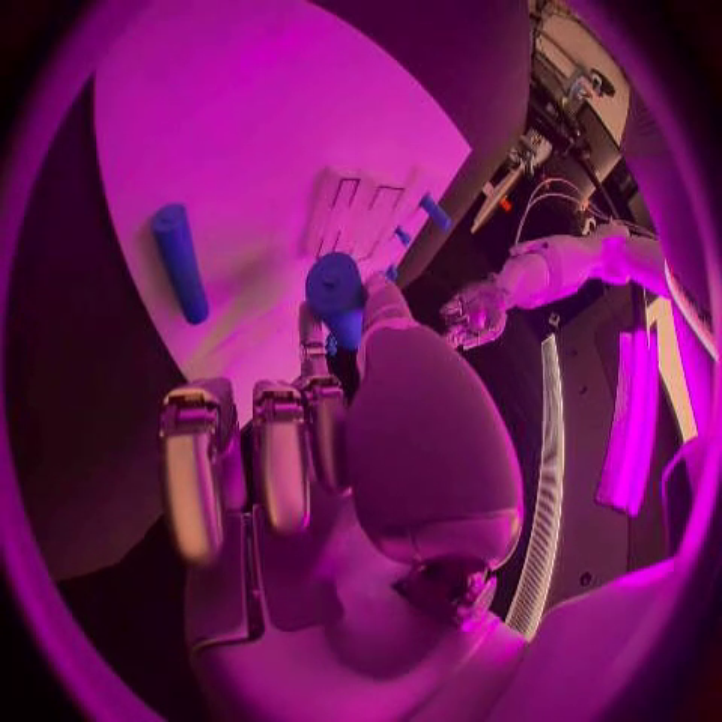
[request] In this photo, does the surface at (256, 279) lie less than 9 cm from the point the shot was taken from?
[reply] No.
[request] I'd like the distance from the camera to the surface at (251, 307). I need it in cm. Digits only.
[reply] 14
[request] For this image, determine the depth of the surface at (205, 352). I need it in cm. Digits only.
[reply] 13
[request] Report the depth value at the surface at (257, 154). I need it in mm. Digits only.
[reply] 68
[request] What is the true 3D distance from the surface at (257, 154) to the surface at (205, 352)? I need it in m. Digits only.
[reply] 0.12
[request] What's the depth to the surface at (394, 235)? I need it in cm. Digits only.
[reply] 26
